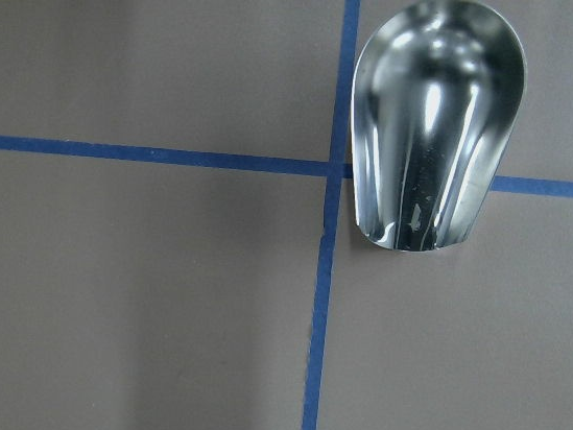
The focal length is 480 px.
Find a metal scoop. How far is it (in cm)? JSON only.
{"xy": [440, 75], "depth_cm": 29.0}
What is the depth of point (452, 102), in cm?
29.1
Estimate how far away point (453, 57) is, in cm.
28.7
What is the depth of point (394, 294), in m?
0.324
